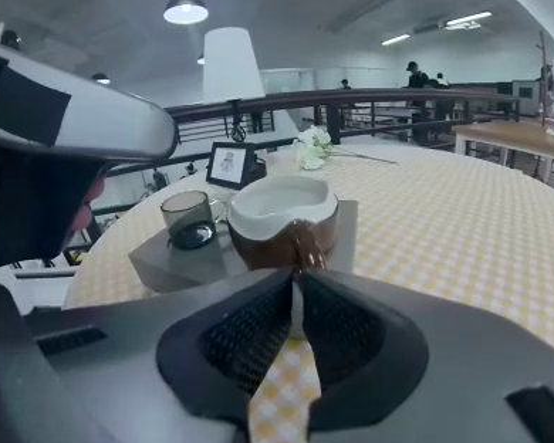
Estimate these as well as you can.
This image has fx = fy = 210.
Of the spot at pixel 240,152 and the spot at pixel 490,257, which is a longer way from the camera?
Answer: The spot at pixel 240,152
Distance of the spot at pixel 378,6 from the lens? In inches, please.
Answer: 101.1 inches
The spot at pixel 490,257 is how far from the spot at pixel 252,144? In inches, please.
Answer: 18.5 inches
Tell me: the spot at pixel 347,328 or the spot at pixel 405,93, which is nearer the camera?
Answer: The spot at pixel 347,328
